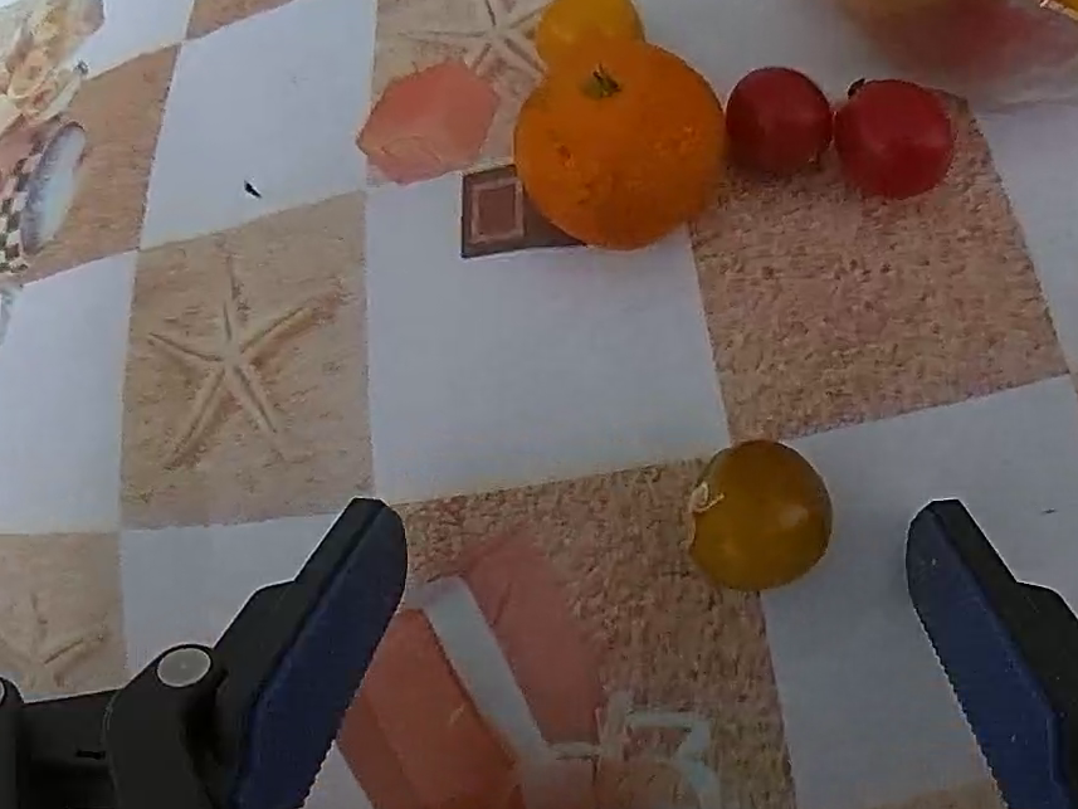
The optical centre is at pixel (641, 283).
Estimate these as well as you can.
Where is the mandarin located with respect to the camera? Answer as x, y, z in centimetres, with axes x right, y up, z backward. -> (-0.5, 2.4, -12.2)
